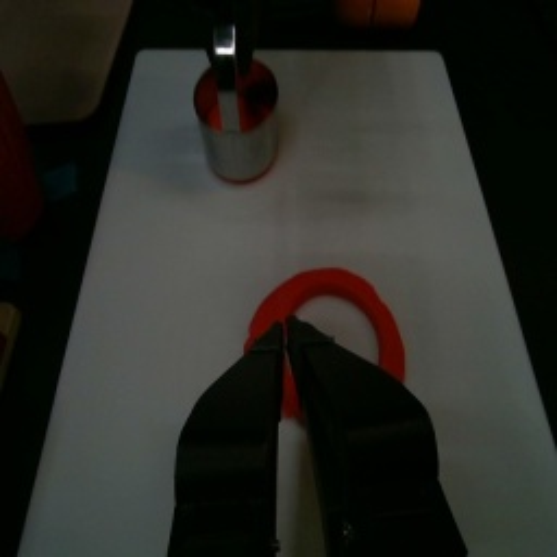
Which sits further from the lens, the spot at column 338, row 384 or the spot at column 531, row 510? The spot at column 531, row 510 is further.
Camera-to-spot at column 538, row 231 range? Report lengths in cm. Around 23.4 cm.
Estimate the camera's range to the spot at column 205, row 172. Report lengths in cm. The depth is 25.1 cm.
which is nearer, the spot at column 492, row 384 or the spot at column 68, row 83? Going with the spot at column 492, row 384.
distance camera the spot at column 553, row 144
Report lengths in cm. Its depth is about 26.4 cm.
